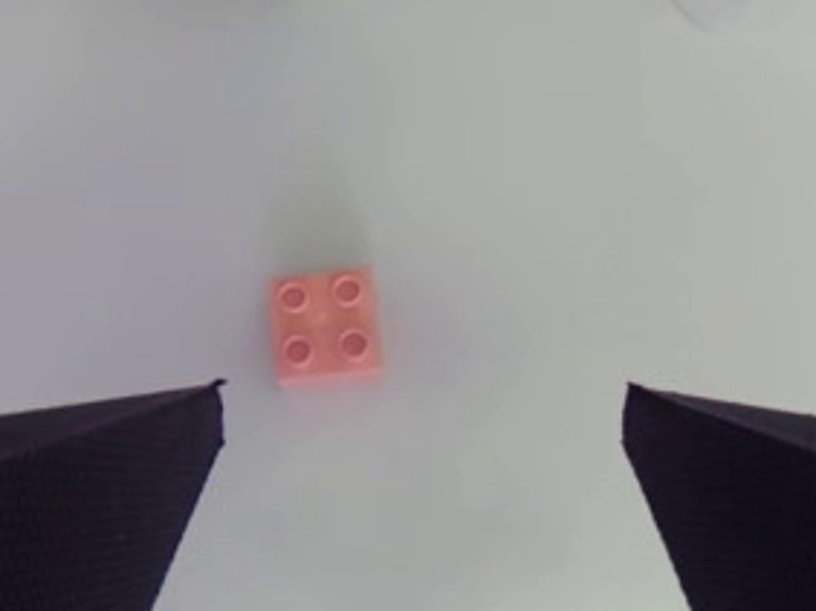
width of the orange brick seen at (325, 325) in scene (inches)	1.3
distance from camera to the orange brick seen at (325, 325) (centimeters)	18.8
